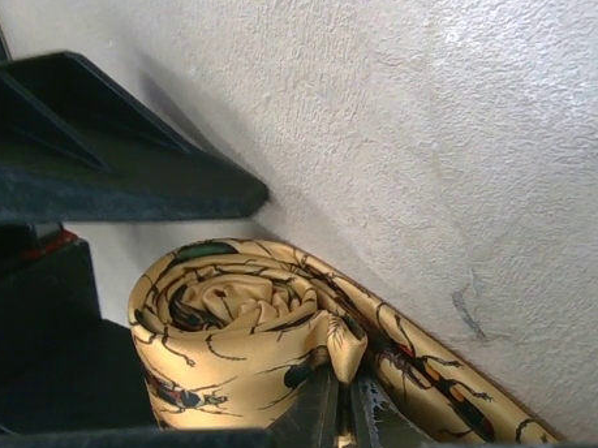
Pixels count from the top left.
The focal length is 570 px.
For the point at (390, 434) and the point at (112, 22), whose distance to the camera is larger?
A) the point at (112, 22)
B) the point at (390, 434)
A
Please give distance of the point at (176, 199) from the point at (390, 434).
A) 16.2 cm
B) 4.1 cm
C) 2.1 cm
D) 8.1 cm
D
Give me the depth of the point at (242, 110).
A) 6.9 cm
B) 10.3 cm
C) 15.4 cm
C
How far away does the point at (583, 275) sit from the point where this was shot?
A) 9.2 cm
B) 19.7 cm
A
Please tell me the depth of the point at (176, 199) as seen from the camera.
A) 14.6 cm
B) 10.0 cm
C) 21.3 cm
A
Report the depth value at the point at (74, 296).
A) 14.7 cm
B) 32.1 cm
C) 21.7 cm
C
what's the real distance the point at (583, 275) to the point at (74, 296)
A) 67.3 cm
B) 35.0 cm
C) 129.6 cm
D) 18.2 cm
D
